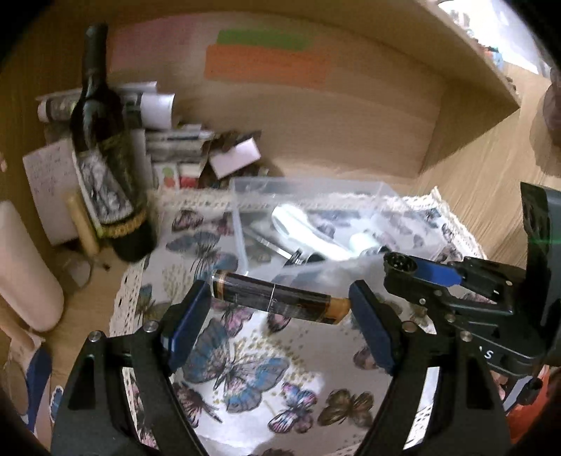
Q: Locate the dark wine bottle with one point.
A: [105, 158]
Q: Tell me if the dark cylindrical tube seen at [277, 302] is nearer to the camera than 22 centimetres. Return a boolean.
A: true
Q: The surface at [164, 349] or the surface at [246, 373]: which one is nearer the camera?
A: surface at [164, 349]
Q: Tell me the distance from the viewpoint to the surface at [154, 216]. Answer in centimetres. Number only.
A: 27.6
